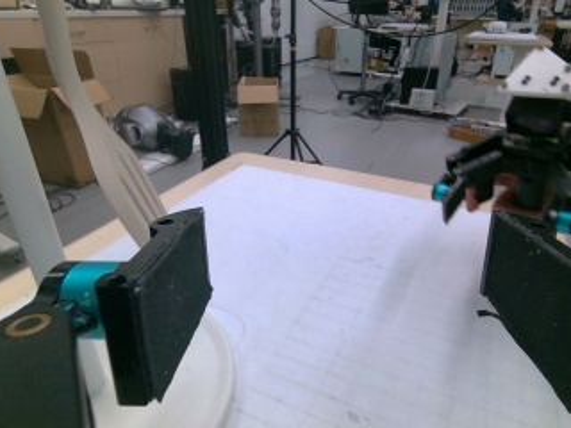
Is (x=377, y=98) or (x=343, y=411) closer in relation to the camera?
(x=343, y=411)

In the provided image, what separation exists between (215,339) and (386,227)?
0.918ft

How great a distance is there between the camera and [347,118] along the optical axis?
3305 millimetres

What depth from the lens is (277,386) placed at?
30.2cm

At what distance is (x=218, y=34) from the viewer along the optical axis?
1.371m

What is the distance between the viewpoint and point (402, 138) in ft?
9.267

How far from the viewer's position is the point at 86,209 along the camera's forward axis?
6.305 feet

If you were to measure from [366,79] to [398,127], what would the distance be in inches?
64.43

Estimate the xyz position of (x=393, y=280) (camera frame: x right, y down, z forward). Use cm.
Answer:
(11.7, 7.2, 41.2)

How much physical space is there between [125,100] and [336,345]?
3.039 metres

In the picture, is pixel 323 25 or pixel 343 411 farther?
pixel 323 25

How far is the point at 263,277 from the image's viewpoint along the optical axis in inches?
16.64

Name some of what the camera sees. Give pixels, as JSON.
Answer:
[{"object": "spatula", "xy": [107, 152]}]

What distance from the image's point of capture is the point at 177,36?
10.797ft

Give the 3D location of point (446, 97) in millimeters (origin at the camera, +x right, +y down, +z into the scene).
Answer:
(1546, -1117, 3608)

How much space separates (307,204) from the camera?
57.4cm

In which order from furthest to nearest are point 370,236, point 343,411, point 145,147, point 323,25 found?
point 323,25 > point 145,147 > point 370,236 > point 343,411

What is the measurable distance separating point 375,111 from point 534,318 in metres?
3.544
